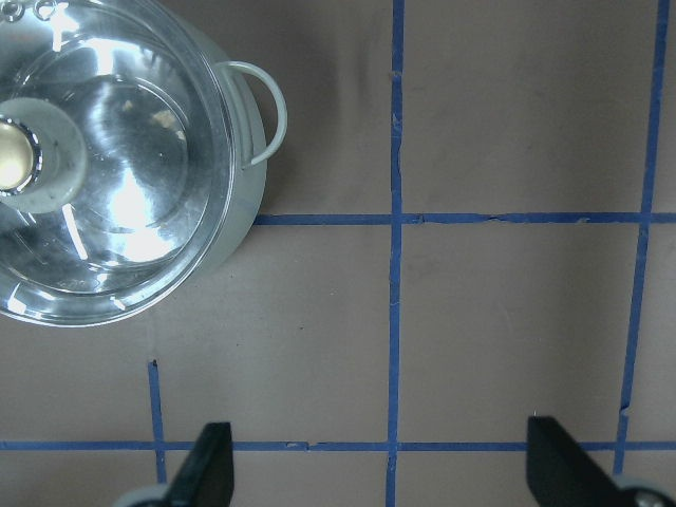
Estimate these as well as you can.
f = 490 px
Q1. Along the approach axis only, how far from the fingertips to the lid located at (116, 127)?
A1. around 23.6 cm

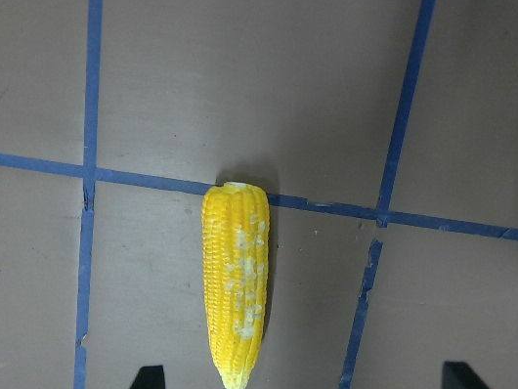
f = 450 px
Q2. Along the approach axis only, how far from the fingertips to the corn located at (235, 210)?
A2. around 16.6 cm

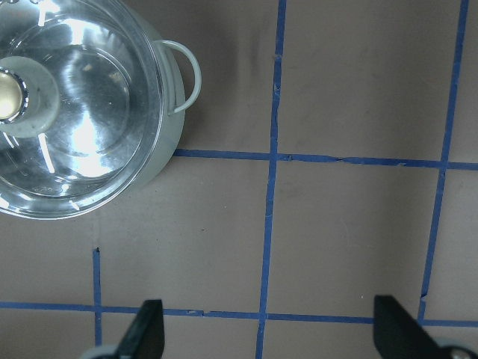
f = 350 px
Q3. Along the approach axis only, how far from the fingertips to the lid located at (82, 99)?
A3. around 23.3 cm

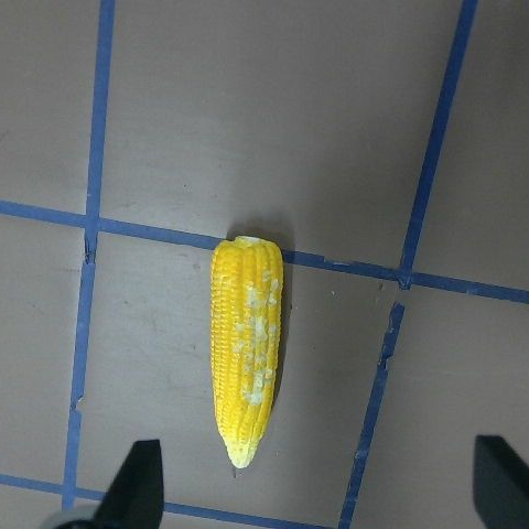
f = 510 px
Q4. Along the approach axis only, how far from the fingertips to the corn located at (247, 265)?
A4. around 18.4 cm

